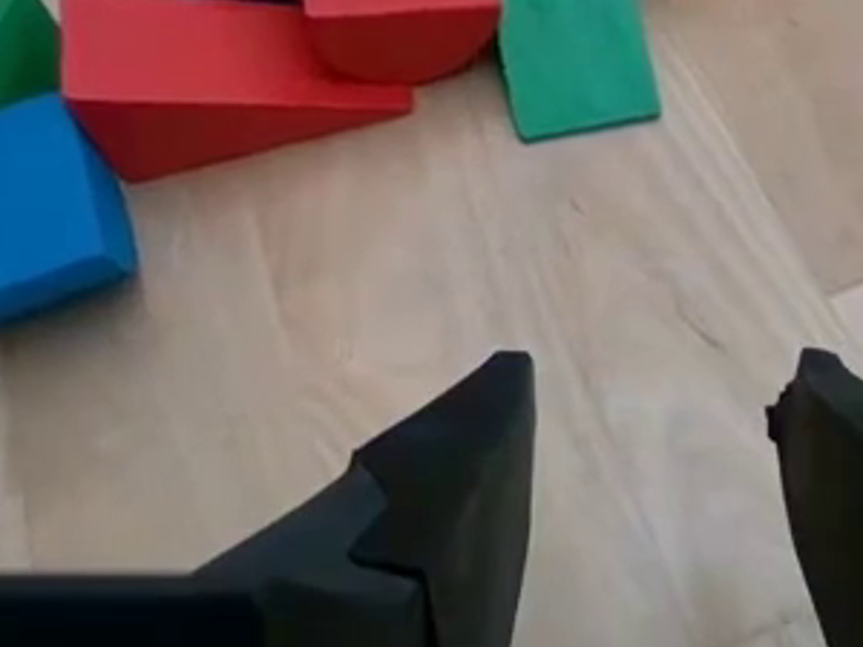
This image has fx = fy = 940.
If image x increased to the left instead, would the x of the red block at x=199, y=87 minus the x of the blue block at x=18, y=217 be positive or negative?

Negative.

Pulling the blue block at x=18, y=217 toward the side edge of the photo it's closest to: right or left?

Left.

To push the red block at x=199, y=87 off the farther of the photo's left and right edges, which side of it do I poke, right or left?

Left.

